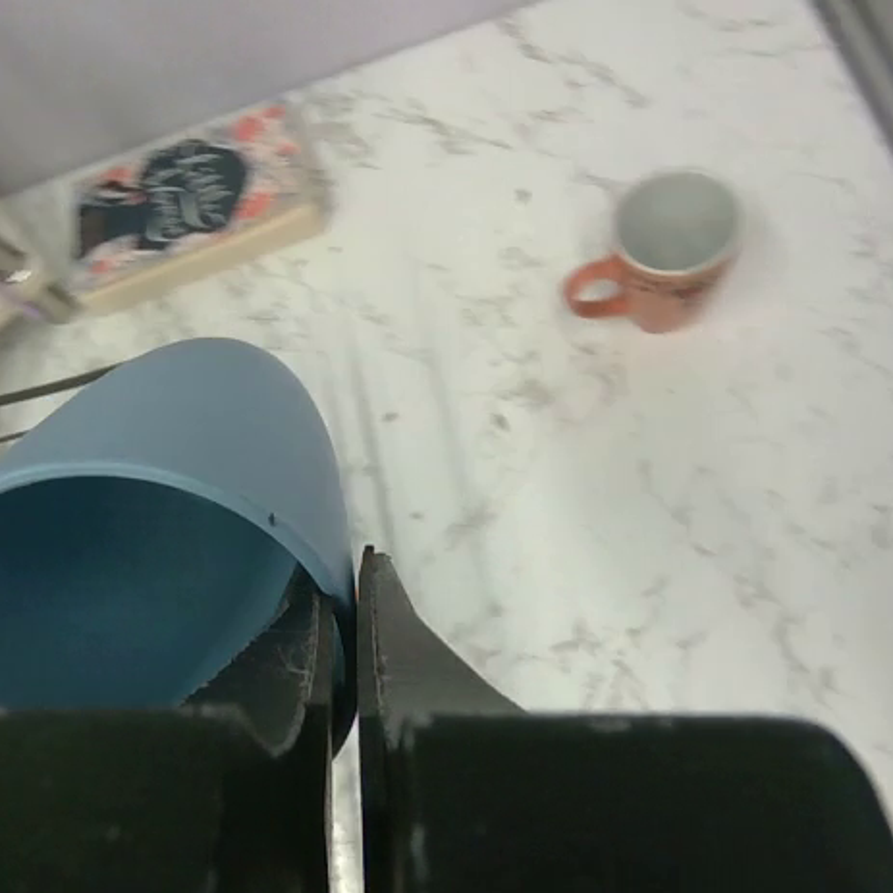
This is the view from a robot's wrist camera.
**Does the light blue mug at (103, 569) lie within pixel columns 0 to width / 2?**
yes

**Would the light blue mug at (103, 569) need a longer hook than the salmon-pink mug at (677, 220) to pull it in to the camera?**
no

**Say someone nudges the light blue mug at (103, 569) straight toward the middle of the picture. Would it slide left or right?**
right

